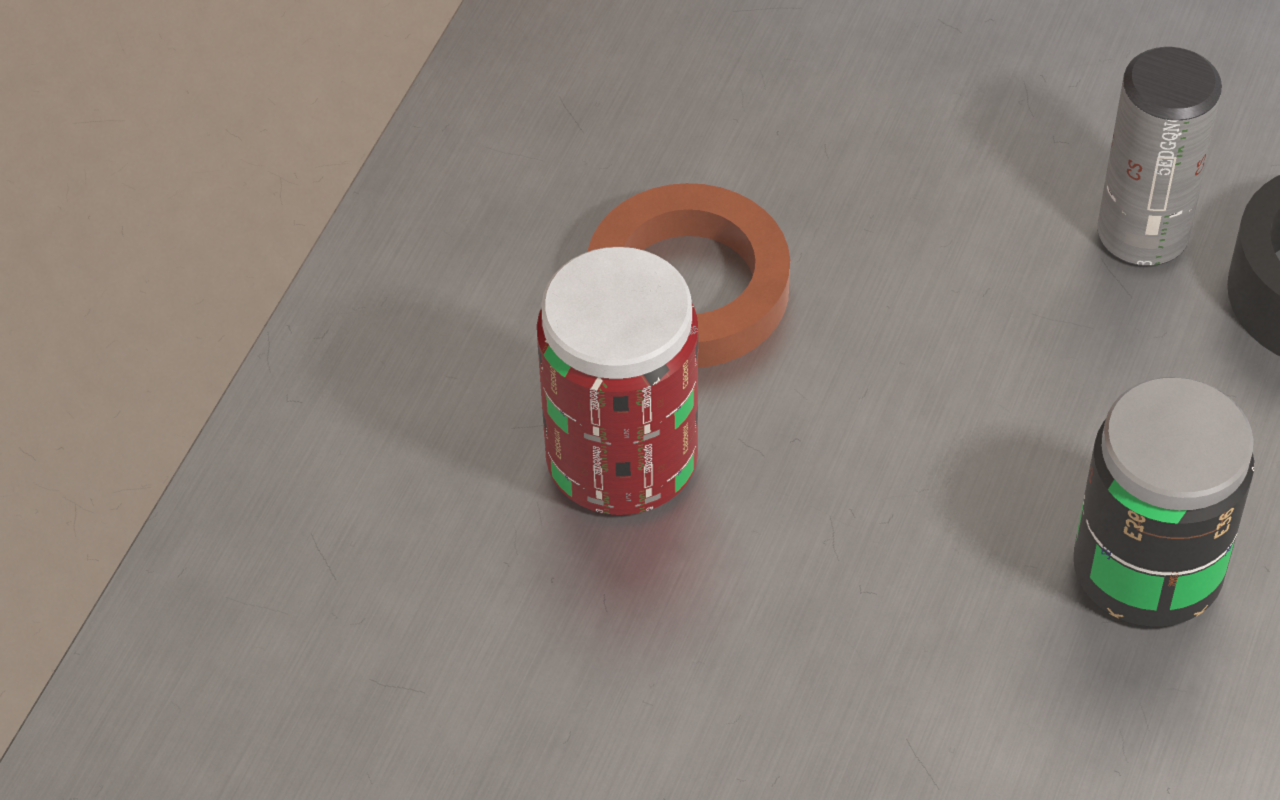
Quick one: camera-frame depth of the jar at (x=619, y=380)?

about 1.47 m

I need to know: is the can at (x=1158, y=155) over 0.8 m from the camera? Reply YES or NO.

YES

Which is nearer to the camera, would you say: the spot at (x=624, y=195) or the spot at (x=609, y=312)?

the spot at (x=609, y=312)

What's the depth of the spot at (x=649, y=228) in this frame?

about 1.67 m

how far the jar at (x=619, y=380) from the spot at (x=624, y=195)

about 0.26 m

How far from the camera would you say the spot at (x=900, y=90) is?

about 1.75 m

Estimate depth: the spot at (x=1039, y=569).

about 1.55 m

